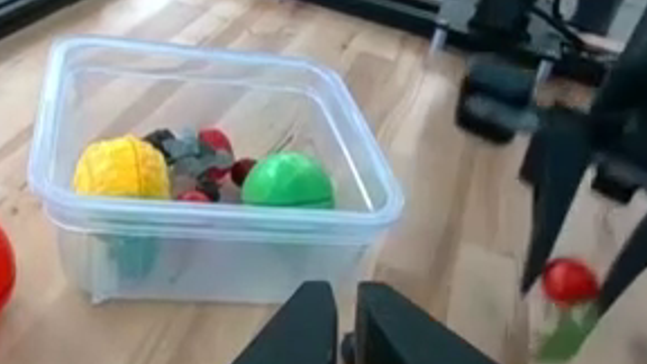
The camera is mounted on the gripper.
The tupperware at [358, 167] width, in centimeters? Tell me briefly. The width across the tupperware at [358, 167] works out to 15.7 cm.
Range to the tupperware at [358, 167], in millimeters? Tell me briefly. In this image, the depth of the tupperware at [358, 167] is roughly 355 mm.
